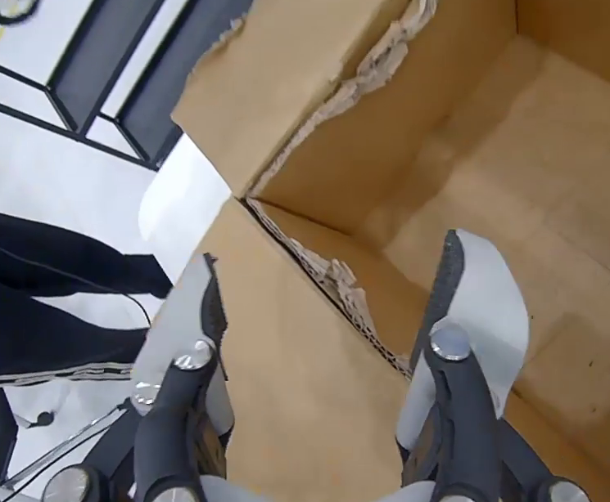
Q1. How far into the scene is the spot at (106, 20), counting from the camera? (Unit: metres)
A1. 1.19

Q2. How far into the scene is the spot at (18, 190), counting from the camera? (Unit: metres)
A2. 2.05

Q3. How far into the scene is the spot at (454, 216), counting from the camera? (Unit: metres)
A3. 0.32

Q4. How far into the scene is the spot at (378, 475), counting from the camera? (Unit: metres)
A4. 0.18

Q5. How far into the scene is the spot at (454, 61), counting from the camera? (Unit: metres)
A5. 0.28

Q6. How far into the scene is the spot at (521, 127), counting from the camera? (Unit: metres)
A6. 0.30

